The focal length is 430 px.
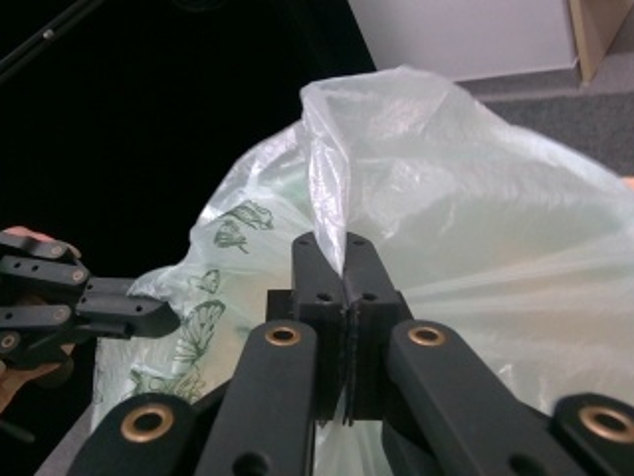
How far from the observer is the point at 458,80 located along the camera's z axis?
5.547 ft

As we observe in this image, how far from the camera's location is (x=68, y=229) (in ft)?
3.984

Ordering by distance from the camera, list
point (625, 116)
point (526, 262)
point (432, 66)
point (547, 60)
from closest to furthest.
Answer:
point (526, 262) < point (625, 116) < point (547, 60) < point (432, 66)

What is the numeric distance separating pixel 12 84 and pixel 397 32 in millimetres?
1296

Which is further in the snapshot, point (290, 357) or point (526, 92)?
point (526, 92)

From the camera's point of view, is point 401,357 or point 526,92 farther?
point 526,92

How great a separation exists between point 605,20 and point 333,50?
883 mm

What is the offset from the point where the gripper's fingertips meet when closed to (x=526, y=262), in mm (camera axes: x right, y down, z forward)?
(79, 3, 58)

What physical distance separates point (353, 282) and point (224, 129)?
1.510 metres

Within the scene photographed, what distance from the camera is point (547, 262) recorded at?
6.71 inches

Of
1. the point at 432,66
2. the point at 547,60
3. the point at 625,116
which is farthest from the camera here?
the point at 432,66

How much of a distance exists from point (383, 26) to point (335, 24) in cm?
26.4

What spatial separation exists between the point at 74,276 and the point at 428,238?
160 millimetres

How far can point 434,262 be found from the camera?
0.169m

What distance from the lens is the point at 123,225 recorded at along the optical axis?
132.2 cm

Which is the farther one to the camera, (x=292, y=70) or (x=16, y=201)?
(x=292, y=70)

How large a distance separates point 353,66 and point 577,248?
1.554 metres

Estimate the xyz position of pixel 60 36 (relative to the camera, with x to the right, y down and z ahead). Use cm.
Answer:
(-67.5, -53.0, 108.4)

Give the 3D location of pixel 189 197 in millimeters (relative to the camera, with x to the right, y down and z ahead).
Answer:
(-442, -140, 1461)

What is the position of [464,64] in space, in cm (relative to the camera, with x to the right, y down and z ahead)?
(54.4, -64.3, 162.6)

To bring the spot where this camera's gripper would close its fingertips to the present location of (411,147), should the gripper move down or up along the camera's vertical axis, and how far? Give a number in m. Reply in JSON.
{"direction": "up", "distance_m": 0.043}

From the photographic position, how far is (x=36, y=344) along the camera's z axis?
18.2cm

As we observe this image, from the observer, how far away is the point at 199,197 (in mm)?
1490

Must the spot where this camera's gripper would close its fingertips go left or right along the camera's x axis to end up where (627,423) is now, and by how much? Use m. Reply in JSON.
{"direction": "right", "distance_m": 0.037}

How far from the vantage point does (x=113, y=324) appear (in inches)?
7.43

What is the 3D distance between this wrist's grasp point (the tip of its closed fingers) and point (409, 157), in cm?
8.3

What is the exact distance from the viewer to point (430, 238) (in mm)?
169
